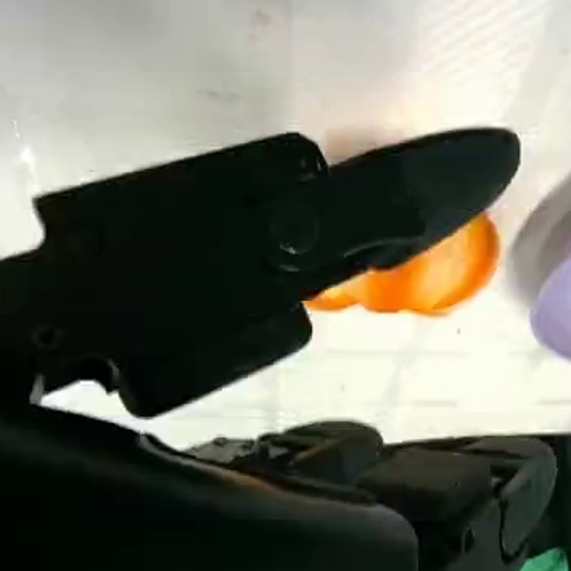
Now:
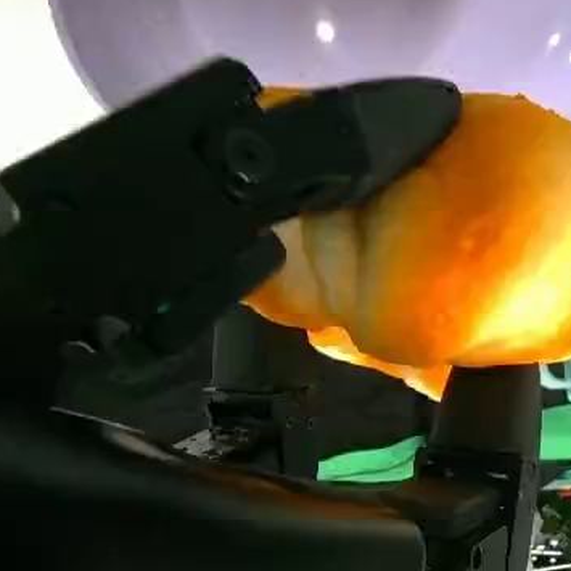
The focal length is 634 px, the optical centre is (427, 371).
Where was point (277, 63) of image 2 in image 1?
out of view
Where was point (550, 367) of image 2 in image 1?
out of view
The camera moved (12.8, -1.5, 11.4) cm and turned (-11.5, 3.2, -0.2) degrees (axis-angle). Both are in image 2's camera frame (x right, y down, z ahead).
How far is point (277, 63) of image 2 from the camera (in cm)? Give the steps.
In image 1: out of view, so can't triangulate
Depth by eye ~ 21.0 cm
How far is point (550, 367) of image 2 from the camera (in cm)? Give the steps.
In image 1: out of view, so can't triangulate
Depth by eye ~ 39.1 cm
